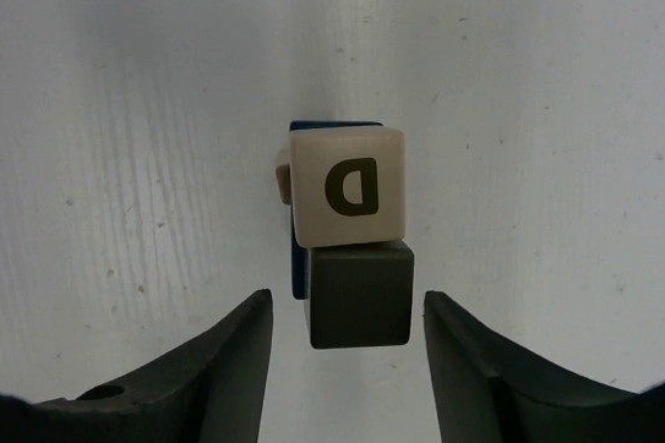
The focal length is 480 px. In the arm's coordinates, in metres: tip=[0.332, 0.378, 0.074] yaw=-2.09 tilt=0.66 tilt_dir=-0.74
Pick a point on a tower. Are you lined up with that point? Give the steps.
Tower: at (348, 224)
Where the gripper would land if it went straight down: (353, 289)
Error right in the picture ≈ -0.003 m
Error up in the picture ≈ 0.023 m
Picture right, in the arm's axes = (cos(yaw), sin(yaw)) = (cos(-2.09), sin(-2.09)) = (-0.496, -0.868)
Picture up, in the arm's axes = (-sin(yaw), cos(yaw)) = (0.868, -0.496)
Move = error right × picture right + error up × picture up = -0.003 × (-0.496, -0.868) + 0.023 × (0.868, -0.496) = (0.021, -0.009) m
Goal = tip + move = (0.332, 0.378) + (0.021, -0.009) = (0.353, 0.369) m
Distance to move = √(0.021² + (-0.009)²) = 0.023 m
Lined up (within 0.02 m)? 0.023 ≥ 0.02, so no
